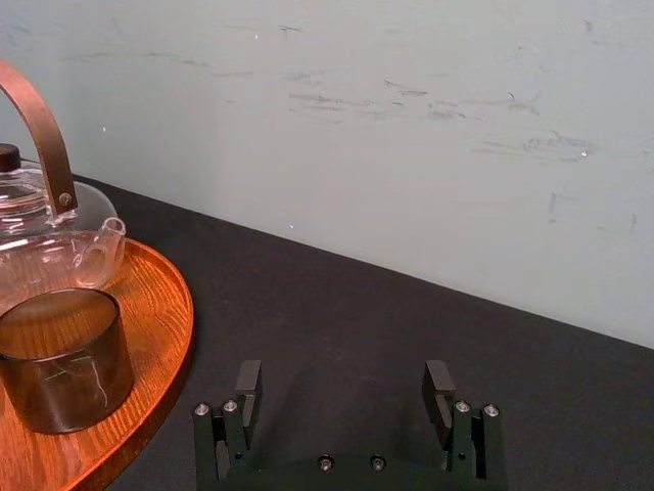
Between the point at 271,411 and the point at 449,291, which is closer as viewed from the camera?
the point at 271,411

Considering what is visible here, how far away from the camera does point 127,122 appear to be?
50.5cm

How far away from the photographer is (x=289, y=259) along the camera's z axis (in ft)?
1.41

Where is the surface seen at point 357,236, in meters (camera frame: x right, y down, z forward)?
(0.030, -0.016, 0.440)

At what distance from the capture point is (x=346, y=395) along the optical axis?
280 millimetres

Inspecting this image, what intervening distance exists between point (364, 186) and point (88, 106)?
0.39 m

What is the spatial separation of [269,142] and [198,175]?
0.11 m

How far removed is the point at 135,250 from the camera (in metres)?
0.40

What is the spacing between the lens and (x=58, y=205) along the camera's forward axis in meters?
0.28

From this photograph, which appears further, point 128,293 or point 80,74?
point 80,74

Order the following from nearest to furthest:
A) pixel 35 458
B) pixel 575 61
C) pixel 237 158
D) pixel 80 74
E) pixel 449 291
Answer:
pixel 35 458
pixel 575 61
pixel 449 291
pixel 237 158
pixel 80 74

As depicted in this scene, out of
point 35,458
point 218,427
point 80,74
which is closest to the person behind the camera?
point 218,427

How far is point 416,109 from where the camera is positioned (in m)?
0.36

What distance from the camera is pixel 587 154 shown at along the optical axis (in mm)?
325

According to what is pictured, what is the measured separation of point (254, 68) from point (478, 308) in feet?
1.07

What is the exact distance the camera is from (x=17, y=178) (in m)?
0.30

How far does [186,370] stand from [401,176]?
0.844 ft

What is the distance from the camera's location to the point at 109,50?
0.47 metres

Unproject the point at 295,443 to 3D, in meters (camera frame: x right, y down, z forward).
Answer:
(-0.021, 0.117, 0.244)

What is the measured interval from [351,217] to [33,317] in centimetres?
28.9

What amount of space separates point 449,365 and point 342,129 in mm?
240

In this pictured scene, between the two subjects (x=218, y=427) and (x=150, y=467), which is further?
(x=150, y=467)

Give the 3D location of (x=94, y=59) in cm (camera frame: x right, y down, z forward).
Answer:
(-28.6, -23.4, 48.5)
